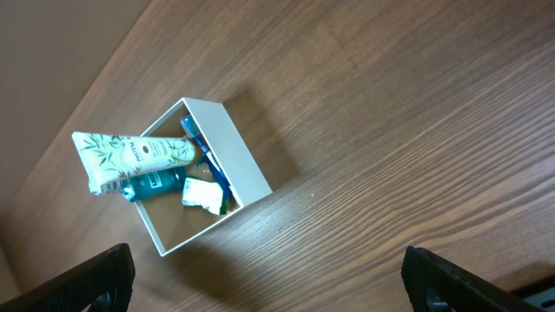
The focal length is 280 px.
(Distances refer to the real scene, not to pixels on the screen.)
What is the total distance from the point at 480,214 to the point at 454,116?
133 millimetres

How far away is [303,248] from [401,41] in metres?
0.346

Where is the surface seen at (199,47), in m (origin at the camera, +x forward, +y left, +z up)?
(0.514, 0.139, 0.198)

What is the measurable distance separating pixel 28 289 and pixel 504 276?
112.6 cm

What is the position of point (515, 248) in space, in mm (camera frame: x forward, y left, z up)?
(353, -305, -118)

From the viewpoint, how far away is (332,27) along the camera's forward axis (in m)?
0.419

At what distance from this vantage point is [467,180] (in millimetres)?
367

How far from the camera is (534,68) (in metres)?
0.333

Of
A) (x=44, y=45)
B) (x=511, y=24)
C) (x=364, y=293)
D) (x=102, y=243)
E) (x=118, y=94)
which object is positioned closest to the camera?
(x=511, y=24)

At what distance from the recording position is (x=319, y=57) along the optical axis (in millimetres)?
430

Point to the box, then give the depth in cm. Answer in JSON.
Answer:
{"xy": [244, 158], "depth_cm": 46.1}

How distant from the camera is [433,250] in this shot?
0.389 meters

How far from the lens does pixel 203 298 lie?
0.555 meters

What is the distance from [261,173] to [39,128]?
1.849ft

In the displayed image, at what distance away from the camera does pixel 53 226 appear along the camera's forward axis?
2.417 ft

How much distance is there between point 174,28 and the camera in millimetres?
533

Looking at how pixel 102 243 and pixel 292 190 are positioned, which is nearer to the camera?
pixel 292 190

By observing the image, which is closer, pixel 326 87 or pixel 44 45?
pixel 326 87

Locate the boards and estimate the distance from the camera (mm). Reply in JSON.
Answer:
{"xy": [390, 130], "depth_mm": 400}
